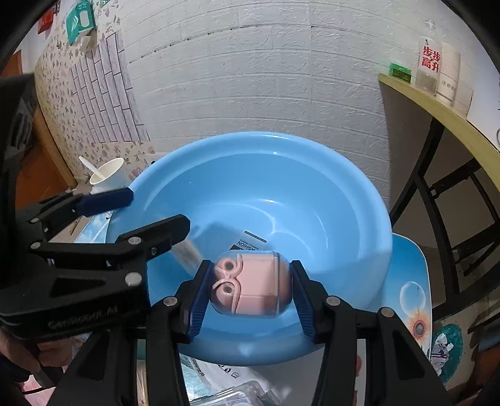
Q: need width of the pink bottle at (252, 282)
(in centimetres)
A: 4.2 cm.
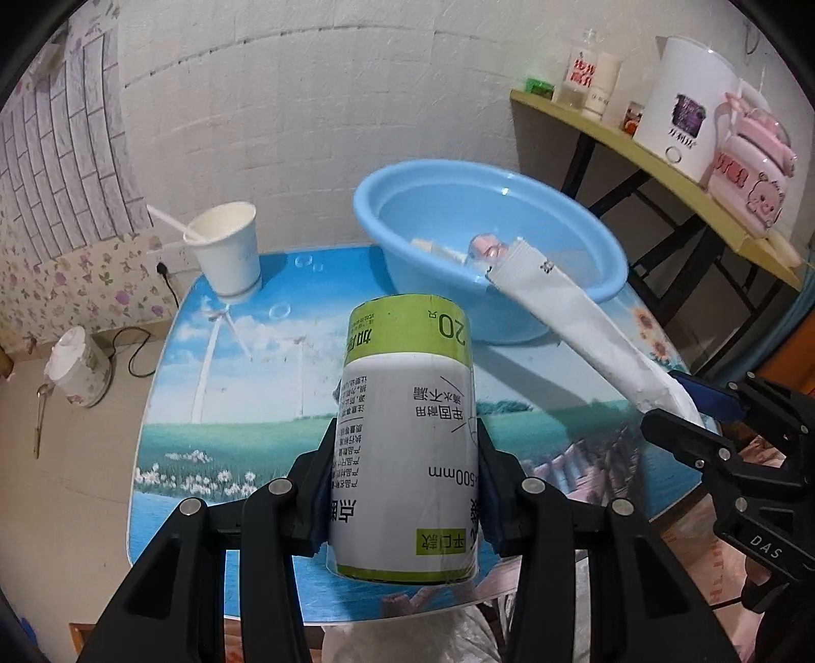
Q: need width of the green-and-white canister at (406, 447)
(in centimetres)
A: 4.2 cm.
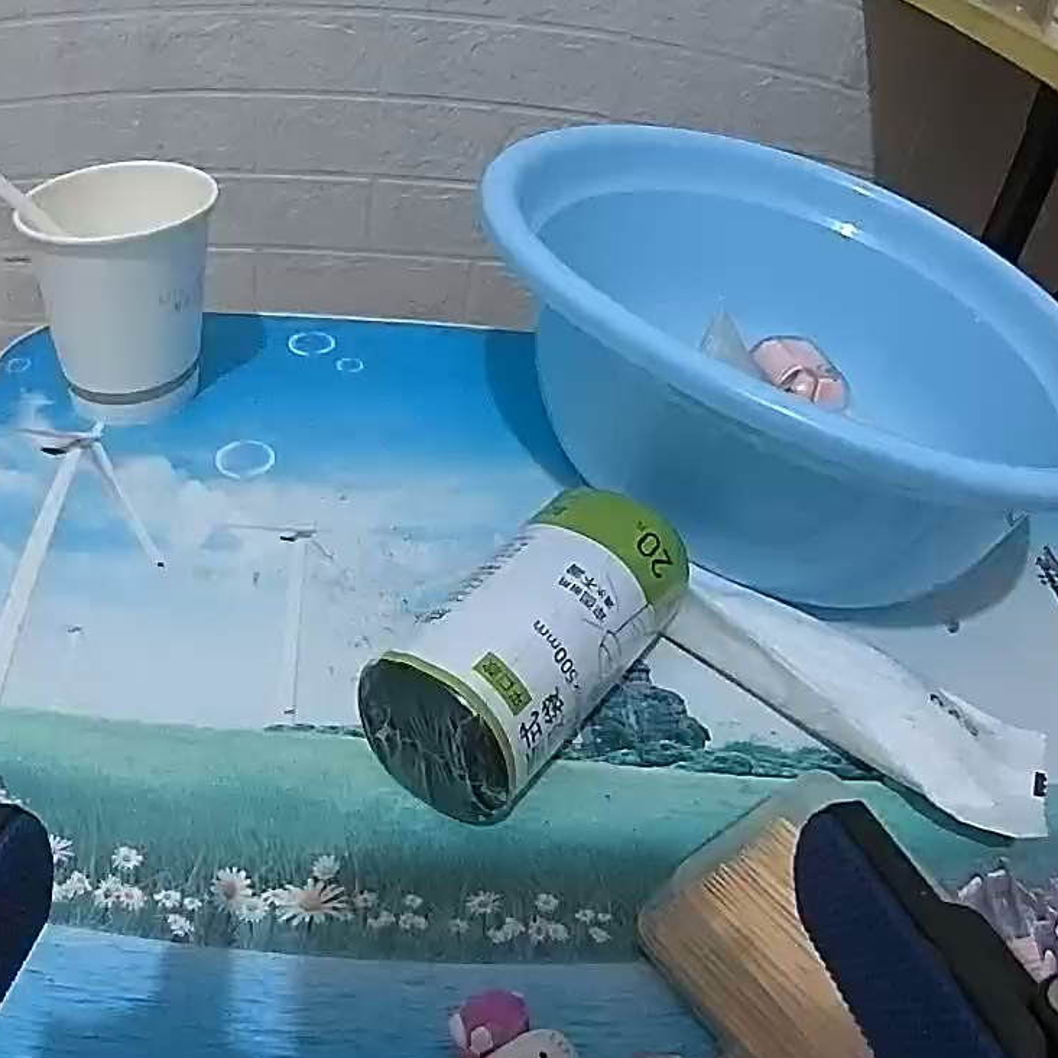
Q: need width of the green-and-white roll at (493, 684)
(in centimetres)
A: 4.4 cm.
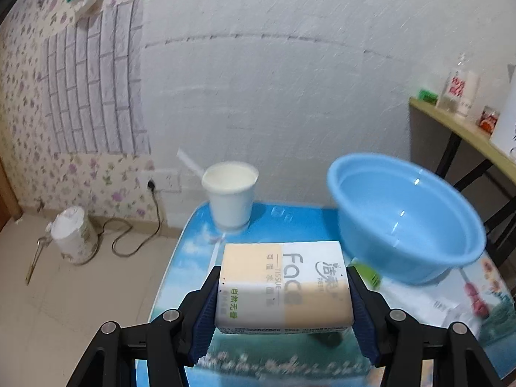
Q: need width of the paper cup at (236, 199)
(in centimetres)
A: 6.1 cm.
